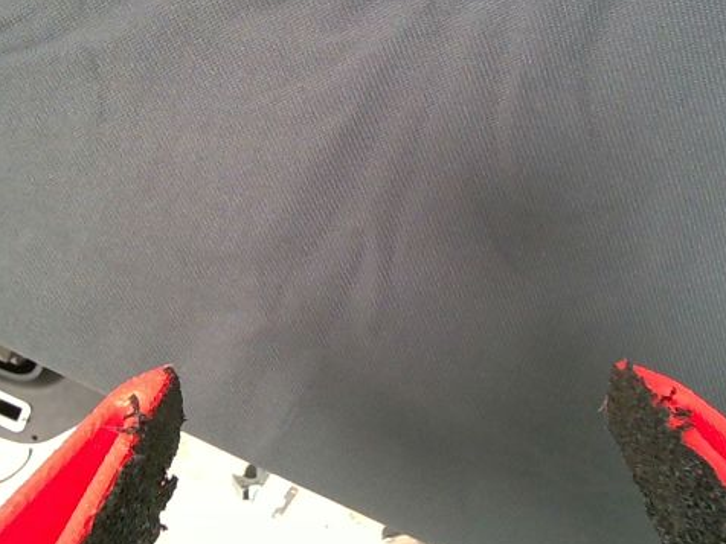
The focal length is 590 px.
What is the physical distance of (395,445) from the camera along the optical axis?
0.611 ft

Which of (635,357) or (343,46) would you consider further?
(635,357)

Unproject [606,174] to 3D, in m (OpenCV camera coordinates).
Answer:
(0.063, -0.025, 0.153)

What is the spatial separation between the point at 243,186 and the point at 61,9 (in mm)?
62

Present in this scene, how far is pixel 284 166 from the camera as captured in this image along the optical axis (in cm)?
15.4

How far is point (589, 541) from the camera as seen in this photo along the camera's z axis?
19.7cm

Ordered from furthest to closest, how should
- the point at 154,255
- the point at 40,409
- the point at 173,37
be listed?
the point at 40,409 > the point at 154,255 > the point at 173,37

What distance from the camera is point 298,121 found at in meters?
0.149

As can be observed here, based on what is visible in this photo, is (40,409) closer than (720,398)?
No

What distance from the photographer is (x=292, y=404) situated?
18.1cm

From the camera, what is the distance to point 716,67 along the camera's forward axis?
0.143 metres

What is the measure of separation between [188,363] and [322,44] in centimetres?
10.0

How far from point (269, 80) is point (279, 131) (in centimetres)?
1.3

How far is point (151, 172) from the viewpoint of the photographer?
155 millimetres

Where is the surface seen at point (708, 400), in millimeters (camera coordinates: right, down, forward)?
(101, 38, 176)

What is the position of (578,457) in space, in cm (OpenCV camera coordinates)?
(6.7, 5.7, 18.5)

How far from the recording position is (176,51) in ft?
0.470

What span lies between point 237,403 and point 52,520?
117 mm

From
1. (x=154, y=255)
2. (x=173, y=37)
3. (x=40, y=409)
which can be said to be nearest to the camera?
(x=173, y=37)

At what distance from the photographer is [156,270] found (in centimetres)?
16.6

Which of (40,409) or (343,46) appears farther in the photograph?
(40,409)

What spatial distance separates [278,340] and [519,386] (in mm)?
72

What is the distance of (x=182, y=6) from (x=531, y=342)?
5.10 inches
